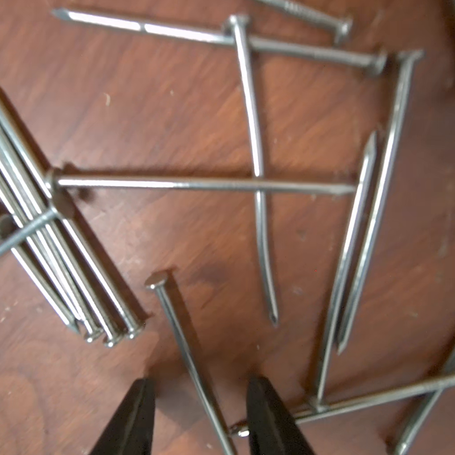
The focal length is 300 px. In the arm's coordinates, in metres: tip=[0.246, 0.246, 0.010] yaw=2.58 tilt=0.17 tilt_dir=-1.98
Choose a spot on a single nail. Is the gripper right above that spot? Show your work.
Single nail: pixel (193, 366)
Spot straight below the gripper: (204, 397)
Offset right in the picture ~ -0.003 m
Offset up in the picture ~ 0.011 m
Picture right, in the arm's axes = (cos(yaw), sin(yaw)) = (cos(2.58), sin(2.58)) = (-0.846, 0.533)
Picture up, in the arm's axes = (-sin(yaw), cos(yaw)) = (-0.533, -0.846)
Move = offset right * picture right + offset up * picture up = -0.003 * (-0.846, 0.533) + 0.011 * (-0.533, -0.846) = (-0.003, -0.011) m
New position = tip + move = (0.246, 0.246) + (-0.003, -0.011) = (0.243, 0.235) m
Length of the move = sqrt((-0.003)**2 + (-0.011)**2) = 0.011 m
Lined up (within 0.02 m)? 0.011 < 0.02, so yes
